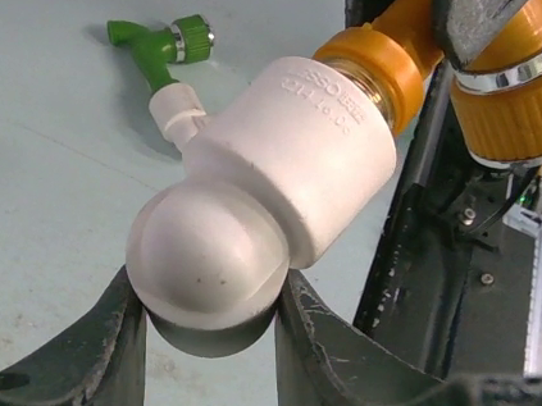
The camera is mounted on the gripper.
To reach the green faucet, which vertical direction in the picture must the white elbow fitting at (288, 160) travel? up
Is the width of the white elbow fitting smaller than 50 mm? yep
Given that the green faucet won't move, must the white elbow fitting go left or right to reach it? left
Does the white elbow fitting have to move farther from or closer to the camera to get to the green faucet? farther
